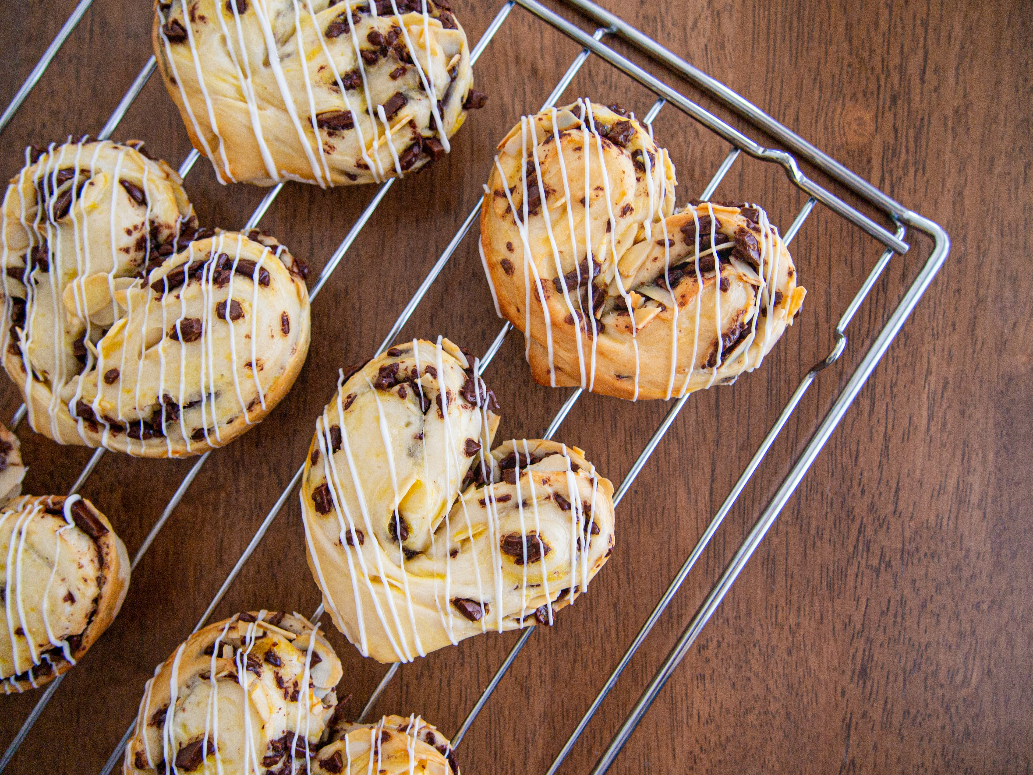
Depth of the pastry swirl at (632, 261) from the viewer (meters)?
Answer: I'd estimate 0.265 meters.
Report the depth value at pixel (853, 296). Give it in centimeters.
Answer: Around 30.1 centimeters.
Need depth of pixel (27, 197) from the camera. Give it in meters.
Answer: Roughly 0.272 meters from the viewpoint.
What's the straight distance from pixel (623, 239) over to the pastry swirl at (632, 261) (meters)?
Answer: I'd say 0.007 meters.
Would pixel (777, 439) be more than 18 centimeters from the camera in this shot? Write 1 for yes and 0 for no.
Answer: 1
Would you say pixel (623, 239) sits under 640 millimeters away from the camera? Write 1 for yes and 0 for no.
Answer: 1
